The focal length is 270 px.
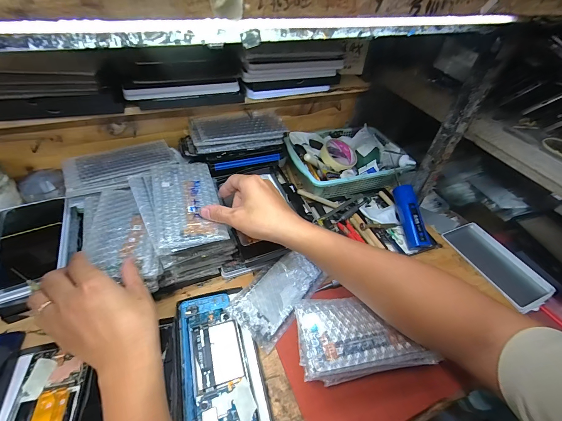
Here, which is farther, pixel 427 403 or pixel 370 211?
pixel 370 211

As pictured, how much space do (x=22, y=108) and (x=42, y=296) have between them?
0.897 feet

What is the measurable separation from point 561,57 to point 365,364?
0.487 meters

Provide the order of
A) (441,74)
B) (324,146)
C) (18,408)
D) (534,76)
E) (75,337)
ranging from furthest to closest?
(324,146) → (441,74) → (534,76) → (18,408) → (75,337)

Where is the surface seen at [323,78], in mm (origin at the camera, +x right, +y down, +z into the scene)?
(80, -248, 515)

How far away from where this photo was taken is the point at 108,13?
148 millimetres

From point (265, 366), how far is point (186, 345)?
114 millimetres

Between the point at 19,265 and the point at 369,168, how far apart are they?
78.0cm

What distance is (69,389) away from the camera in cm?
32.9

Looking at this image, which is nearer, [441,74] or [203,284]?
[203,284]

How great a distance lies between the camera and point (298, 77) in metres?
0.492

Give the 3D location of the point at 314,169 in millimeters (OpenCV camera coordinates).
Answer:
(74, -88, 588)

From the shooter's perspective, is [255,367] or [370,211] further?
[370,211]

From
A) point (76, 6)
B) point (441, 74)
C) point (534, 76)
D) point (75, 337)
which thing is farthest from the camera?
point (441, 74)

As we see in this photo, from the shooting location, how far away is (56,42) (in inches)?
7.68

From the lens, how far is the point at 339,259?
325mm

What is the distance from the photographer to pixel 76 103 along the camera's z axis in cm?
39.4

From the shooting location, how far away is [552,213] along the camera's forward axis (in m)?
0.549

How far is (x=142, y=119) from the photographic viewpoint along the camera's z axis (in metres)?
0.505

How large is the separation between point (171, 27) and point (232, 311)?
0.340m

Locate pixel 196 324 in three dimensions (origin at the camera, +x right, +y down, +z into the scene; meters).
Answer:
(-0.122, 0.165, 0.393)

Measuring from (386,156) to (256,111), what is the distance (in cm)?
32.1

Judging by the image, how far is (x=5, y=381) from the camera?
331 millimetres
